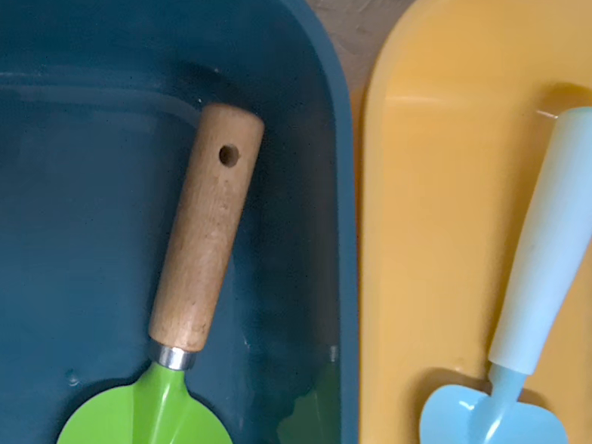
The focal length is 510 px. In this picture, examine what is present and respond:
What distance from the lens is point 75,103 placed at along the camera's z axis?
0.598ft

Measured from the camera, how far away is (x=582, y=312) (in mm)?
252

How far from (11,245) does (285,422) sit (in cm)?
11.4

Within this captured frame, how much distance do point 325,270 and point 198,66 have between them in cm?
8.6

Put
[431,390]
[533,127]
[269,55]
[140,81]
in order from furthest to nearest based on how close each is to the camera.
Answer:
[533,127]
[431,390]
[140,81]
[269,55]

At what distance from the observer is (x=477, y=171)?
9.38 inches

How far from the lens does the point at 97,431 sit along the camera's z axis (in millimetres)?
167

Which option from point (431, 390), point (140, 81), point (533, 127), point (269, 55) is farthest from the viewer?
point (533, 127)

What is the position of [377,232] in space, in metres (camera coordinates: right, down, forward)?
(0.021, 0.004, 0.149)

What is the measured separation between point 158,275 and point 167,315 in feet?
0.073

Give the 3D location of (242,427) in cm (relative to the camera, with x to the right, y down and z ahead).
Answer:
(-2.1, 7.4, 18.7)

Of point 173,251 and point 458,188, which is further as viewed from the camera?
point 458,188

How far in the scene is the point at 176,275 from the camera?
169 mm

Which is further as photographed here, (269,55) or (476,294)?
(476,294)

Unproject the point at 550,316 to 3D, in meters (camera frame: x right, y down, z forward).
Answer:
(0.098, 0.037, 0.223)

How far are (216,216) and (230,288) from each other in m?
0.036

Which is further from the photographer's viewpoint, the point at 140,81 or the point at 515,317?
the point at 515,317

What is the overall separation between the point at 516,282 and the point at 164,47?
16.3 centimetres

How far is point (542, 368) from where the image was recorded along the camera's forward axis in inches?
9.51

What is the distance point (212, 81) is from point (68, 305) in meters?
0.093

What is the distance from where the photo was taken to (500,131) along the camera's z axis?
24.2 cm

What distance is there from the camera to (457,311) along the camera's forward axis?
0.229 m

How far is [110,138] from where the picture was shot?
0.186 meters
